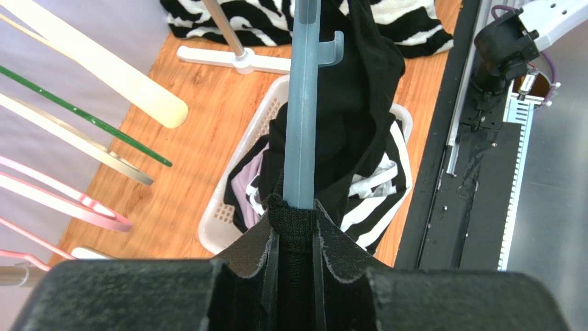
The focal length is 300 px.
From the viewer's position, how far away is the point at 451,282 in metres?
0.032

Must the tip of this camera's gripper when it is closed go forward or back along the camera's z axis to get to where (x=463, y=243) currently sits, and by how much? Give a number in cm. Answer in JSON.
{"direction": "forward", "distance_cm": 35.4}

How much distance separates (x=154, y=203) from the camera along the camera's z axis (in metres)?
0.656

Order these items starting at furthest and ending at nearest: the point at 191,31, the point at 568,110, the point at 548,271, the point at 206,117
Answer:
the point at 191,31, the point at 206,117, the point at 568,110, the point at 548,271

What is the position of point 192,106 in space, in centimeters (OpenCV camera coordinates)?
(-25.4, -14.9, 71.6)

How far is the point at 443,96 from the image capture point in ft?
1.973

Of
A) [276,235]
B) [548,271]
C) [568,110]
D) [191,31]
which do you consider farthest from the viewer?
[191,31]

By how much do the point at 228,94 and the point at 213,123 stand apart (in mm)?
79

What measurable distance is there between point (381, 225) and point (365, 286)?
0.377m

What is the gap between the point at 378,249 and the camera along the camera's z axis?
0.529 meters

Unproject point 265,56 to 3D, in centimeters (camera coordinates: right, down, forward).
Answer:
(-7.7, -26.1, 69.4)

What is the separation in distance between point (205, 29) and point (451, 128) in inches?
24.56

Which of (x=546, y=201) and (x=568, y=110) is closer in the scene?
(x=546, y=201)

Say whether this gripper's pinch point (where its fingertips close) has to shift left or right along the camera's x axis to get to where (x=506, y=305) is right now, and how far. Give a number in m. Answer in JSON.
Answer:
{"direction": "right", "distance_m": 0.022}

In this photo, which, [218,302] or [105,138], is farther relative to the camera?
[105,138]

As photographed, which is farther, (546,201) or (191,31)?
(191,31)

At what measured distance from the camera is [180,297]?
0.102 feet

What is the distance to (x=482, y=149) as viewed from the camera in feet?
1.785

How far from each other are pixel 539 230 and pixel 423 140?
9.41 inches

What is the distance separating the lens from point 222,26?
59.1cm

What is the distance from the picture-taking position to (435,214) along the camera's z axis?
530mm

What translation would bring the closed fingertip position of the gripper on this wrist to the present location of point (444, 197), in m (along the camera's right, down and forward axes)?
(0.265, 0.033, 0.386)

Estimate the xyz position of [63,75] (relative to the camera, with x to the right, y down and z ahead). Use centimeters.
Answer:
(-47.3, -18.7, 59.3)

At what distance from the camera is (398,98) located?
2.015 feet

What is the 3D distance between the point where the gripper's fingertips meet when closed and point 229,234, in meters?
0.413

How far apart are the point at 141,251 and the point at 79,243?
0.541ft

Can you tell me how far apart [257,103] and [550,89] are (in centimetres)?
57.7
